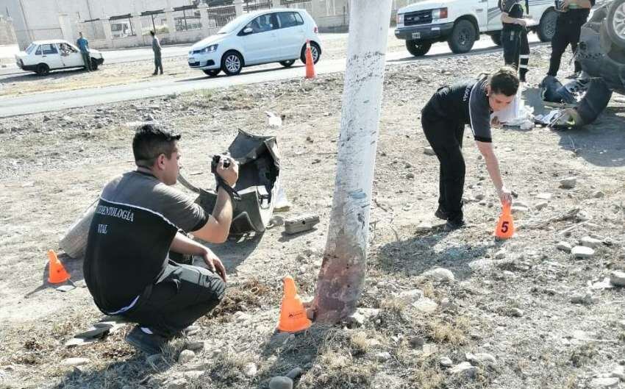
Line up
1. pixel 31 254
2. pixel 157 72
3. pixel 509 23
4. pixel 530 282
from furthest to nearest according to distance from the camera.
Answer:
pixel 157 72 → pixel 509 23 → pixel 31 254 → pixel 530 282

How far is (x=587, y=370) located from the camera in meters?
2.82

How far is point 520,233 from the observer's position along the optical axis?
450 centimetres

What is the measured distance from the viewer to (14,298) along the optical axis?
4.49 metres

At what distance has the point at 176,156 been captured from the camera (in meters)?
3.25

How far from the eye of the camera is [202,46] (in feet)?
52.2

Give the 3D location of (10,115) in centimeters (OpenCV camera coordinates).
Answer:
(-609, -160, 1172)

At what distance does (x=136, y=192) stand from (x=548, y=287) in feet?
8.25

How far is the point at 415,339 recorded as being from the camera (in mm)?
3109

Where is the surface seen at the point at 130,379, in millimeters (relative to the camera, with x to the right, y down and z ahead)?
(-965, 983, 3080)

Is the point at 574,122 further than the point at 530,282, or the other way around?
the point at 574,122

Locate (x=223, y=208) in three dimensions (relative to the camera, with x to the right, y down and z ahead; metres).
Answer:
(-0.52, 0.08, 3.39)

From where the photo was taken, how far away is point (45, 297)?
445 cm

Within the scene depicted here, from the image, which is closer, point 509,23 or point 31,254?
point 31,254

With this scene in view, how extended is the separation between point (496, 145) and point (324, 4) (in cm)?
3523

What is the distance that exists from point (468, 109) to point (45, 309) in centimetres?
348

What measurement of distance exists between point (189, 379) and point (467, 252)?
7.41ft

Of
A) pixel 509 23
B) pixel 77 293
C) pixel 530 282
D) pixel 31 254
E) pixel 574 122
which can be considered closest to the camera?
pixel 530 282

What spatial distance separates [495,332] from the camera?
3164mm

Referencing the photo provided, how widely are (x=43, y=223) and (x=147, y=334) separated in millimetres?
3309

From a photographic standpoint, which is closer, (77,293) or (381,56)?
(381,56)

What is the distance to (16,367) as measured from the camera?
3.40m

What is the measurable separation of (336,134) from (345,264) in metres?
5.34
